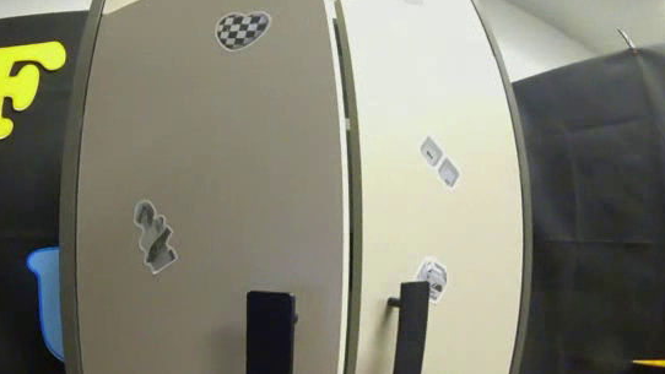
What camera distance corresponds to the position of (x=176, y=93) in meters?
0.319

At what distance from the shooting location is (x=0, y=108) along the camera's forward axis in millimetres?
693

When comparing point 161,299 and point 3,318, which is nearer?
point 161,299

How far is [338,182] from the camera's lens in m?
0.265

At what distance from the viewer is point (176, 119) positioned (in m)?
0.314

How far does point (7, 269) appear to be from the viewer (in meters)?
0.646

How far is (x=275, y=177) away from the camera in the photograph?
10.91 inches

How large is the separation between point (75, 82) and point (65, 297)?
0.891ft

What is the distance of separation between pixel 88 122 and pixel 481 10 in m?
0.552

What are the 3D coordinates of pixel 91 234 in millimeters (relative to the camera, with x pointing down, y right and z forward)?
(45, -229, 322)

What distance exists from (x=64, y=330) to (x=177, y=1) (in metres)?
0.408

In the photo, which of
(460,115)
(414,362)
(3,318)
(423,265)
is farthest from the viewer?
(3,318)

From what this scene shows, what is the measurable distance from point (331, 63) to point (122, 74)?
0.219 metres

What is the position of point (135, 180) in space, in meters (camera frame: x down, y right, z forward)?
(-0.012, -0.171, 0.316)

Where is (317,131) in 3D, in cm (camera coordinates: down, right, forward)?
(-4.4, -0.9, 27.5)

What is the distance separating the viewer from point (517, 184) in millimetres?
412

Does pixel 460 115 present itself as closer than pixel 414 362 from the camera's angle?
No

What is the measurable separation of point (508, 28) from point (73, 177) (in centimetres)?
160.3

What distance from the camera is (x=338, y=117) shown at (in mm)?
272

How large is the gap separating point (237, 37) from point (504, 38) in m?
1.372

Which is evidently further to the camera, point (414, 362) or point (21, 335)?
point (21, 335)

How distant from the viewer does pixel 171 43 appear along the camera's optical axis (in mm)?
333

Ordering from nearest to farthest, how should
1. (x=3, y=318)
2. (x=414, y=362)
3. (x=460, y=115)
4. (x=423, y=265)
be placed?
1. (x=414, y=362)
2. (x=423, y=265)
3. (x=460, y=115)
4. (x=3, y=318)
